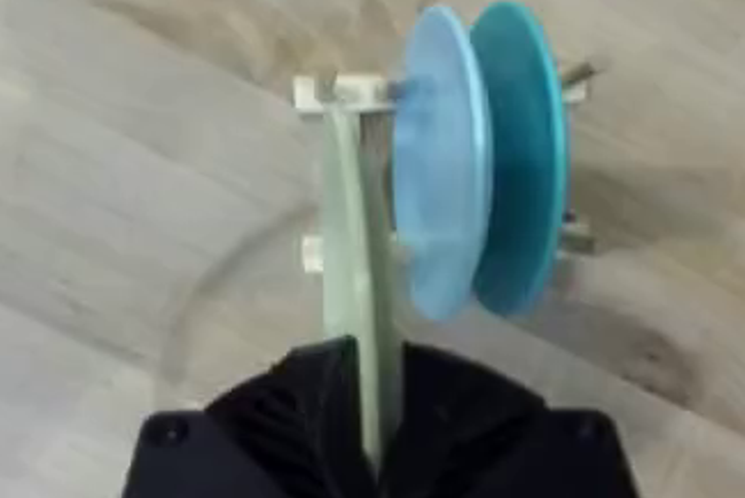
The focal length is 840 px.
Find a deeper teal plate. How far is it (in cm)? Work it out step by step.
Location: (514, 56)
Edges: (519, 5), (522, 310)
Apparent span = sqrt((522 - 519)^2 + (310 - 5)^2) = 305 px
Real span: about 10.1 cm
Depth = focal length * real span / apparent span = 840 * 10.1 / 305 = 27.8 cm
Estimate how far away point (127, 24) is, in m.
0.363
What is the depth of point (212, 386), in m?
0.381
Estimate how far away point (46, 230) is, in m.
0.370
